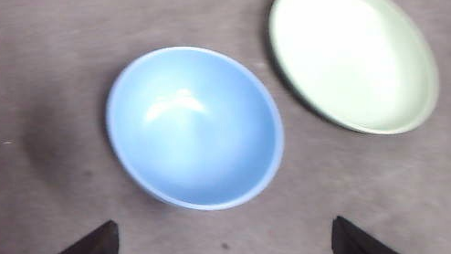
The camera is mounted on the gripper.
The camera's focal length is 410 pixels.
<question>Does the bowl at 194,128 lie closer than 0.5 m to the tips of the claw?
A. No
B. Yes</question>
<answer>B</answer>
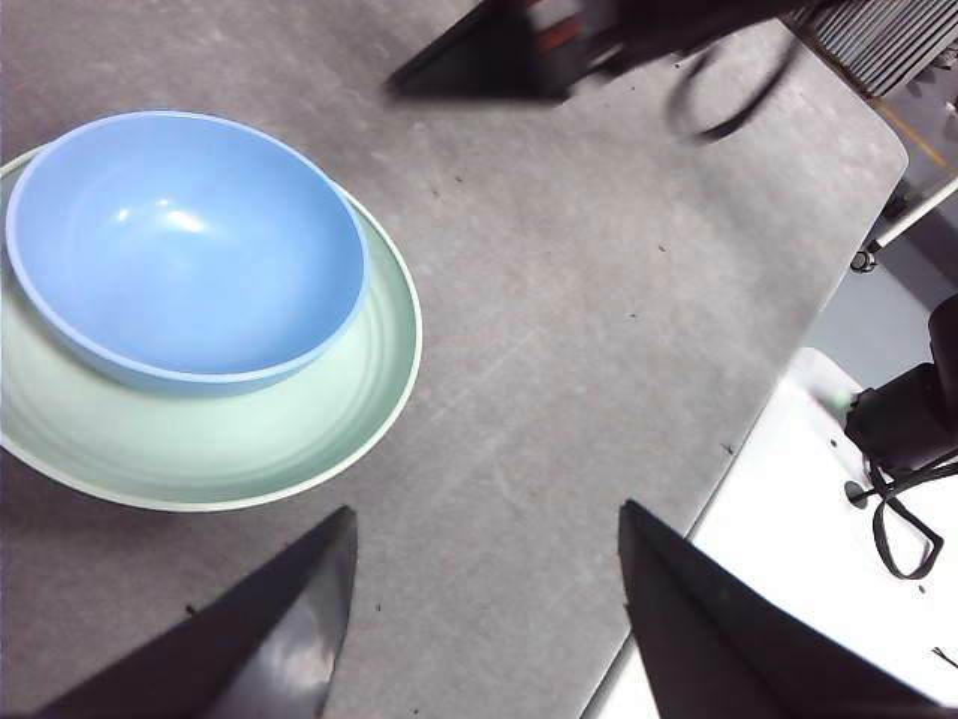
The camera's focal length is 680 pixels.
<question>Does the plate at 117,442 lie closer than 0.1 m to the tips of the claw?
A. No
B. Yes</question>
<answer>A</answer>
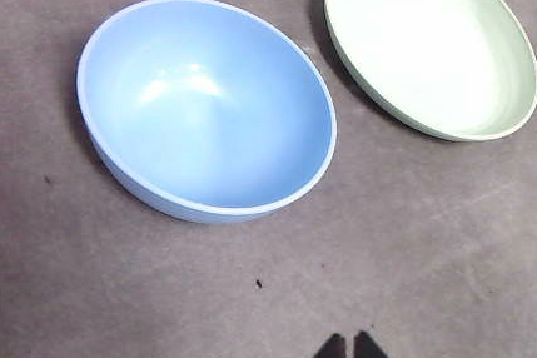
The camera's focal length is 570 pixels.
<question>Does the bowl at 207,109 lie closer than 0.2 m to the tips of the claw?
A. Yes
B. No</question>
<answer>B</answer>
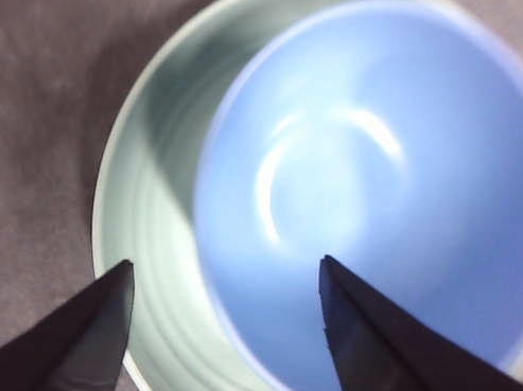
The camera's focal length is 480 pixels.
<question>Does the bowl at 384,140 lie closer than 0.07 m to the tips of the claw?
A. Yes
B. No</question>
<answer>B</answer>
